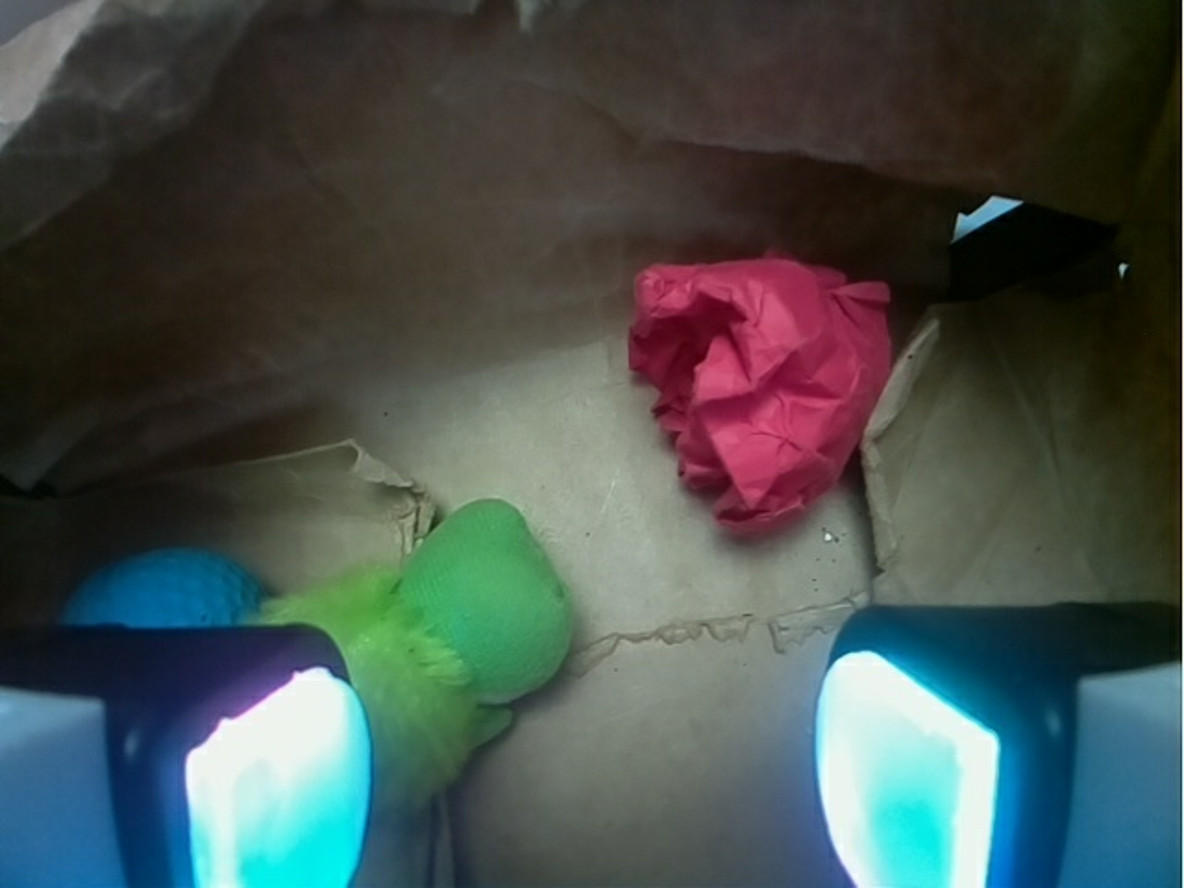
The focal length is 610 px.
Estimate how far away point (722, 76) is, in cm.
9.9
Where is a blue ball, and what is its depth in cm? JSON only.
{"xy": [167, 587], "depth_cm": 10.9}
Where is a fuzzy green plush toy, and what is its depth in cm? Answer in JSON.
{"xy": [441, 642], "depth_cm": 10.3}
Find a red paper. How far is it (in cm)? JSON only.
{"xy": [766, 352], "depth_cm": 10.1}
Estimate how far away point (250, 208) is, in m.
0.111
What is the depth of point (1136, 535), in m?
0.126
